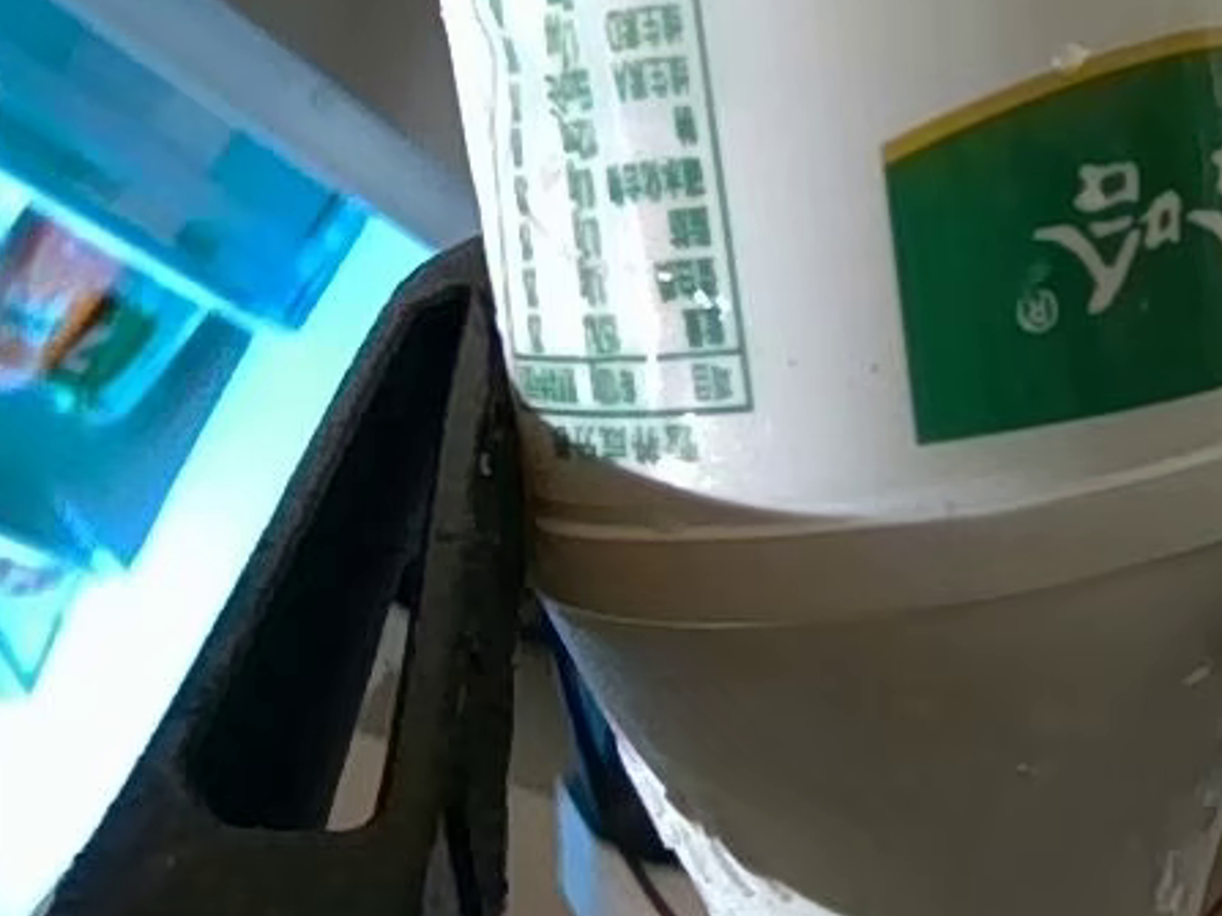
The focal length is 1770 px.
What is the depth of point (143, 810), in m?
0.084
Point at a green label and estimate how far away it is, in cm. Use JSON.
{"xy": [1103, 258], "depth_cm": 10.2}
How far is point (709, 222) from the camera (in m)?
0.103
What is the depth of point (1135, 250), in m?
0.103
